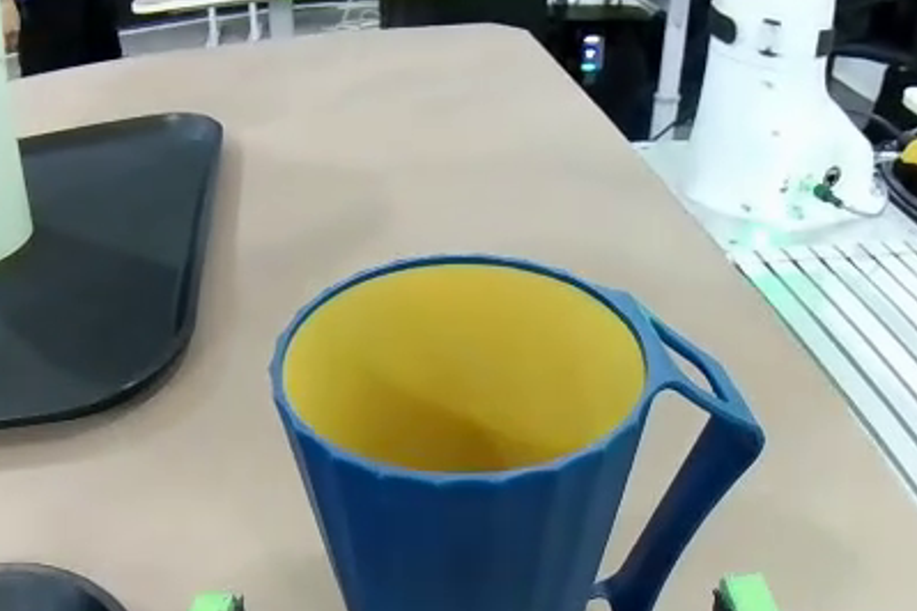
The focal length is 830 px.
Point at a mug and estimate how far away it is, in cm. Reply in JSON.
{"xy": [492, 485], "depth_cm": 13.9}
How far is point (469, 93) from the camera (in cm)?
63.5
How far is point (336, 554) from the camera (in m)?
0.17
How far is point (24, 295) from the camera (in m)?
0.40
